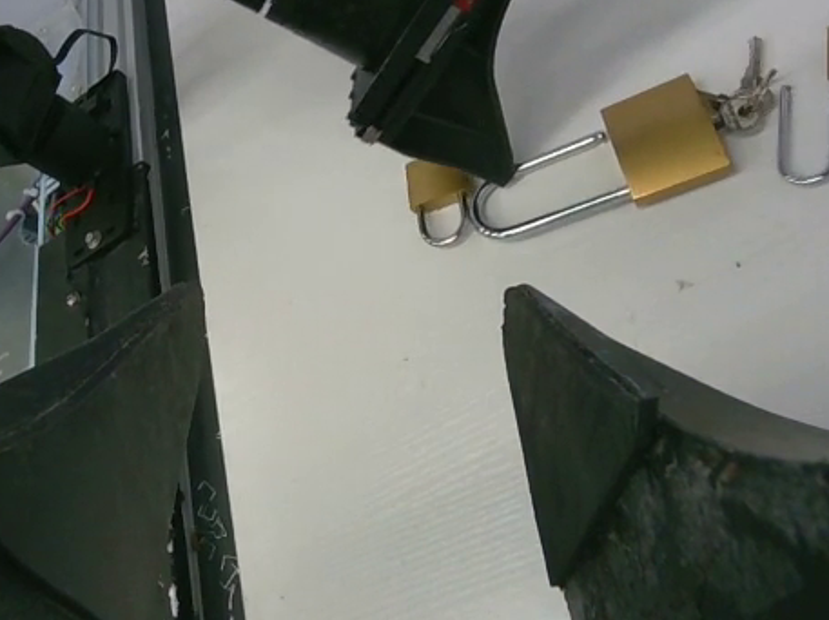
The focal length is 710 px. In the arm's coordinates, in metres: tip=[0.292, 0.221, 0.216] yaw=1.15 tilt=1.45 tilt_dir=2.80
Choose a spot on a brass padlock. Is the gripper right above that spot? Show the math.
Brass padlock: pixel (436, 185)
Where the gripper would land: (607, 477)
Error right in the picture ≈ -0.064 m
Error up in the picture ≈ 0.162 m
Picture right, in the arm's axes = (cos(yaw), sin(yaw)) = (cos(1.15), sin(1.15)) = (0.408, 0.913)
Picture up, in the arm's axes = (-sin(yaw), cos(yaw)) = (-0.913, 0.408)
Move = error right × picture right + error up × picture up = -0.064 × (0.408, 0.913) + 0.162 × (-0.913, 0.408) = (-0.174, 0.008) m
Target = tip + move = (0.292, 0.221) + (-0.174, 0.008) = (0.118, 0.229) m
Length of the move = √((-0.174)² + 0.008²) = 0.174 m
Lined up (within 0.02 m)? 0.174 ≥ 0.02, so no
